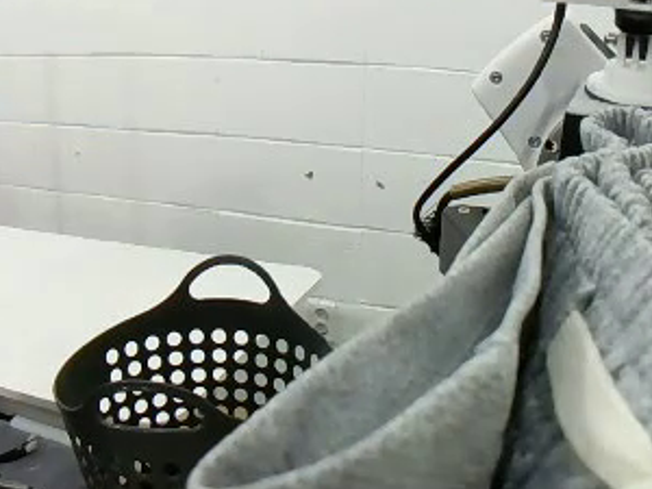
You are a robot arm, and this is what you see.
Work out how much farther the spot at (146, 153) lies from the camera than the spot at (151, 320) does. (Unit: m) 1.29
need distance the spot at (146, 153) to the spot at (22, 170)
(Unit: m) 0.46
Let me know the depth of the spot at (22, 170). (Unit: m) 2.20
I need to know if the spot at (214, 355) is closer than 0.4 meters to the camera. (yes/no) no
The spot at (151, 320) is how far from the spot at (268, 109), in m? 1.20
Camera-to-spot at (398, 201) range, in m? 1.82
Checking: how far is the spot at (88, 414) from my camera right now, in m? 0.56
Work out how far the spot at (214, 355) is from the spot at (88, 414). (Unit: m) 0.22
